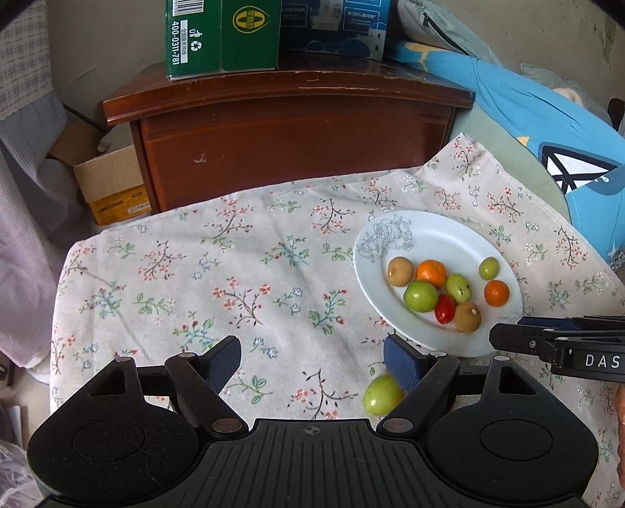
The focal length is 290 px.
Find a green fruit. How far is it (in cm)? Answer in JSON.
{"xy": [420, 295], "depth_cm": 24.7}
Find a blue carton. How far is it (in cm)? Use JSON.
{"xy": [337, 27], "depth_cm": 39.6}
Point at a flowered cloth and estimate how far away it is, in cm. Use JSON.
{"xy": [257, 265], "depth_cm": 28.7}
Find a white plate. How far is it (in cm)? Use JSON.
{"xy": [420, 237], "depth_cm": 33.6}
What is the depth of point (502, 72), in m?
0.281
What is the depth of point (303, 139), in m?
0.331
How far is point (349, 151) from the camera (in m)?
0.369
